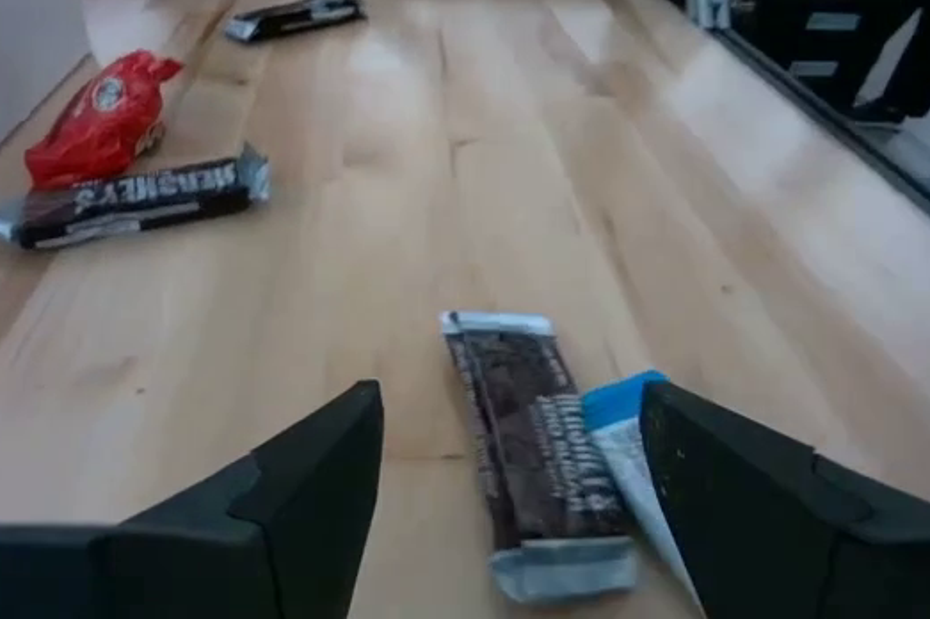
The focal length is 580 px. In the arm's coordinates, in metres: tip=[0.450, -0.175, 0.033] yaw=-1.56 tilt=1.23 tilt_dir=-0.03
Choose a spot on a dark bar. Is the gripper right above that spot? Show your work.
Dark bar: pixel (530, 436)
Spot straight below the gripper: (501, 464)
Gap right in the image ~ 0.007 m
Gap up in the image ~ 0.007 m
Image right, in the arm's axes = (cos(yaw), sin(yaw)) = (cos(-1.56), sin(-1.56)) = (0.011, -1.000)
Image up, in the arm's axes = (-sin(yaw), cos(yaw)) = (1.000, 0.011)
Move = gap right * image right + gap up * image up = 0.007 * (0.011, -1.000) + 0.007 * (1.000, 0.011) = (0.007, -0.007) m
Target = tip + move = (0.450, -0.175) + (0.007, -0.007) = (0.457, -0.182) m
Distance to move = sqrt(0.007**2 + (-0.007)**2) = 0.010 m
Lined up (within 0.02 m)? 0.010 < 0.02, so yes
